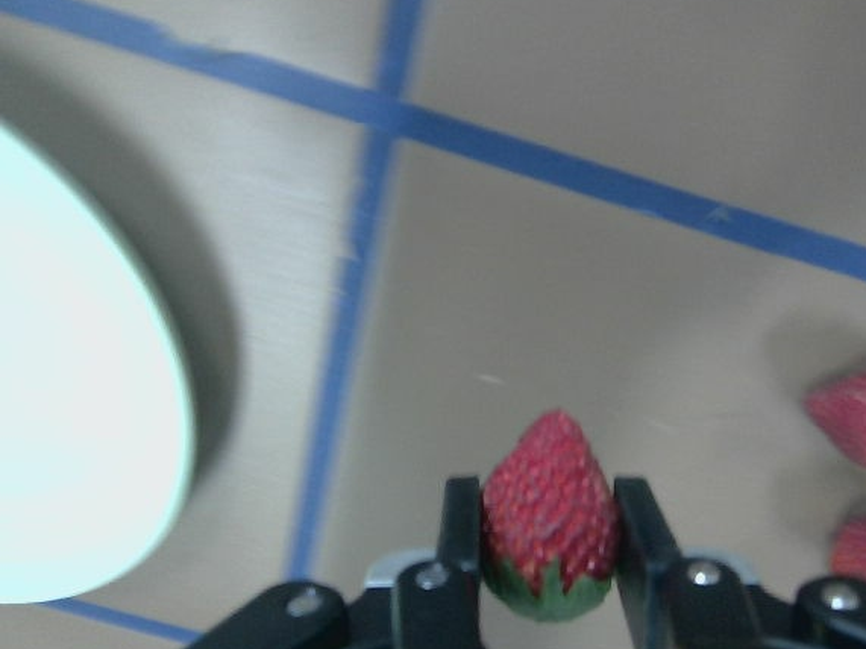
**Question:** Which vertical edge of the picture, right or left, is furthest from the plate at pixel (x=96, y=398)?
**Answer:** right

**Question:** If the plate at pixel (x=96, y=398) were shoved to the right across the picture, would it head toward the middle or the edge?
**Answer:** the middle

